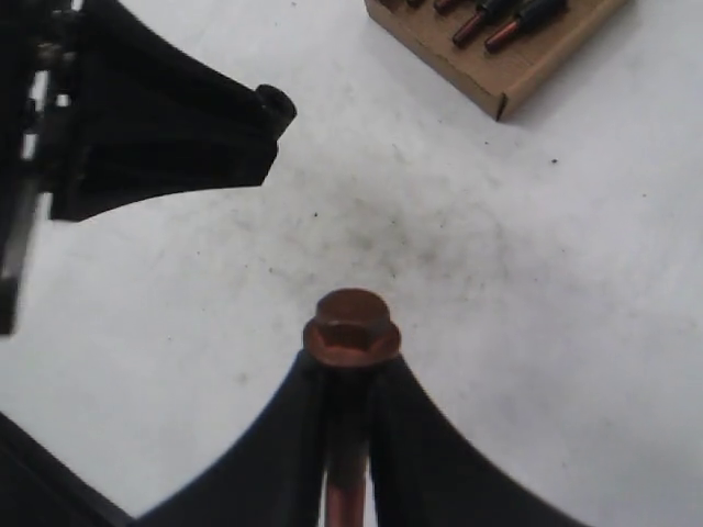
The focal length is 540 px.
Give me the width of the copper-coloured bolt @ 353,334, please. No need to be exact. roughly 19 mm
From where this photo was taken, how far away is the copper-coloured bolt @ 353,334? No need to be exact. roughly 104 mm
